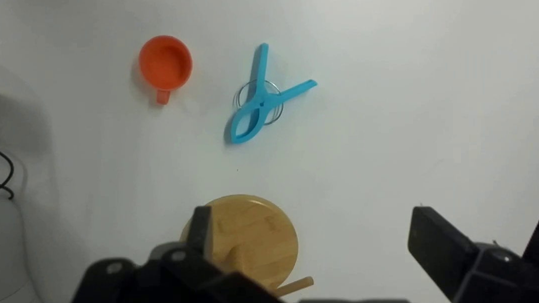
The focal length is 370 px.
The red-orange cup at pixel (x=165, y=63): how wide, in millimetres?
60
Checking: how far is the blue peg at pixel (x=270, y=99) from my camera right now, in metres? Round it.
0.44
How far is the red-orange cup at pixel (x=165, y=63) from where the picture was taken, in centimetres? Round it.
42
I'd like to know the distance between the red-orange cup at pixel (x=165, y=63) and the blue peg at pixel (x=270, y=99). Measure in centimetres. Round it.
13
